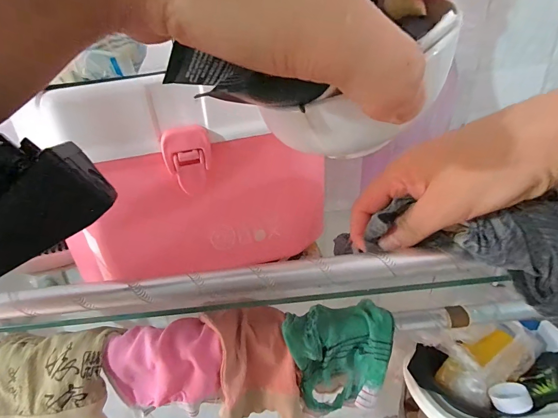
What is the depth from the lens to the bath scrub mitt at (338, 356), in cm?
31.3
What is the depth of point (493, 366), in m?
0.352
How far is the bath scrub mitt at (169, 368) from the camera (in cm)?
31.4
